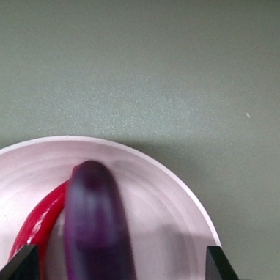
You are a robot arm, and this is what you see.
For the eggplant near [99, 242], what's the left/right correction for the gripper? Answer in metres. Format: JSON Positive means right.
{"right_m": -0.013}

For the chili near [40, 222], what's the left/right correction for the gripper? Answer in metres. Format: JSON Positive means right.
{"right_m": -0.053}

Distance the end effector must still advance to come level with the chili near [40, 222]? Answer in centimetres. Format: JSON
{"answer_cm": 1.4}

